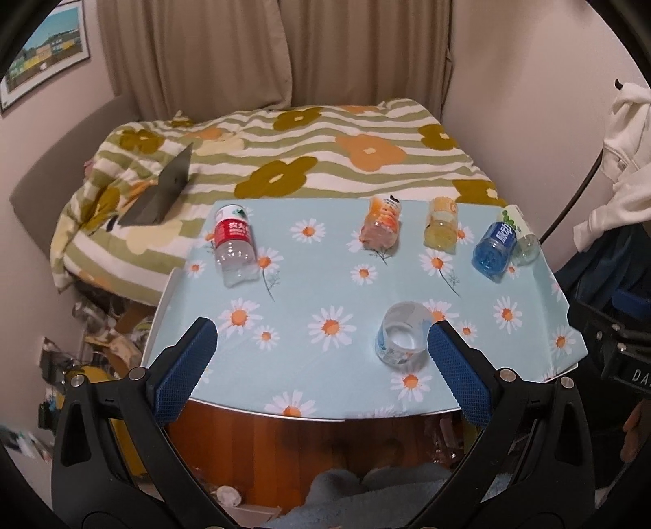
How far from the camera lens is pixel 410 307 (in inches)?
10.61

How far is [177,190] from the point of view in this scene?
824 millimetres

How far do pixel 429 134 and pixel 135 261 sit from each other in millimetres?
1339

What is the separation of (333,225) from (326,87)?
4.192 feet

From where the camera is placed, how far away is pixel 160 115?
1.263 meters

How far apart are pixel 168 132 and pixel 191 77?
1.316 feet

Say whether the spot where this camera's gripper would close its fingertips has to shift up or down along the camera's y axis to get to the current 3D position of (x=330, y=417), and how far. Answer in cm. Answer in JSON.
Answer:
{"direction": "down", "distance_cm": 16.2}

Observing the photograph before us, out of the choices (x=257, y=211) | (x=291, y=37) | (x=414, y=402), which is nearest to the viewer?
(x=414, y=402)

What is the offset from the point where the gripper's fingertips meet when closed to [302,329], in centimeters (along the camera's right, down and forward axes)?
(-2.7, 7.4, 19.2)

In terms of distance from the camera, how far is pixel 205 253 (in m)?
0.411

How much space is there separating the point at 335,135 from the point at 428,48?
0.929m

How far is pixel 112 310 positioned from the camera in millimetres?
868

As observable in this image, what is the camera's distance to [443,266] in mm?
380

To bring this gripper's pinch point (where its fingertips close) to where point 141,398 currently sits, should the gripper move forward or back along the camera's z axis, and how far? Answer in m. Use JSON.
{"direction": "back", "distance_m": 0.079}

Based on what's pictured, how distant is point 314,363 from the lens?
0.960ft

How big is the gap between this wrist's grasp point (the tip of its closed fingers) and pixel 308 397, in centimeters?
19.5

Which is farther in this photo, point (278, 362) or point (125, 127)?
point (125, 127)

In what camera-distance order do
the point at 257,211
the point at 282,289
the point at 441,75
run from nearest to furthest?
the point at 282,289
the point at 257,211
the point at 441,75

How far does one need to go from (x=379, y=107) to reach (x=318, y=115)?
0.471 meters

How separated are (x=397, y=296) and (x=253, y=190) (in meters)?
0.635

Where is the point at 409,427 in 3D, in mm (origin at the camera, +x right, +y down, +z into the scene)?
(342, 711, 768)

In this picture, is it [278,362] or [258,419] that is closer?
[278,362]

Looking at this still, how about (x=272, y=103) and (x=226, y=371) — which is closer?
(x=226, y=371)

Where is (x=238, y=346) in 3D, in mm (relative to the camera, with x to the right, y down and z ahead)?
(-115, 132, 305)

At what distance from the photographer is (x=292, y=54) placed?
1.097 meters

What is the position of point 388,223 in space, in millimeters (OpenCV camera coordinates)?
(98, -39, 369)

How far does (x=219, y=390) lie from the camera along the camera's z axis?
262 millimetres
